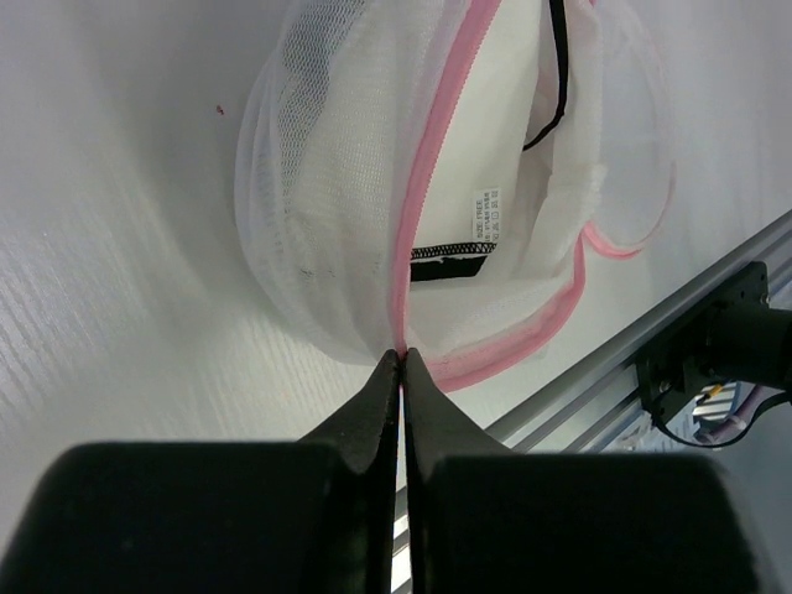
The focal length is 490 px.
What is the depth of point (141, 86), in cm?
17.6
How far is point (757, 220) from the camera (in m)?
0.456
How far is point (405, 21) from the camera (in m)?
0.145
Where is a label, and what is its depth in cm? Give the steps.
Position in the image: (488, 222)
Edge pixels: (487, 189), (487, 241)
Size in the image = 241 − 189 = 52 px
Real size ≈ 2.5 cm
Depth = focal length × real size / size in the image = 490 × 2.5 / 52 = 23.6 cm
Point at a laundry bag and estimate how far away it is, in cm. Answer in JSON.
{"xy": [422, 167], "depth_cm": 14.2}
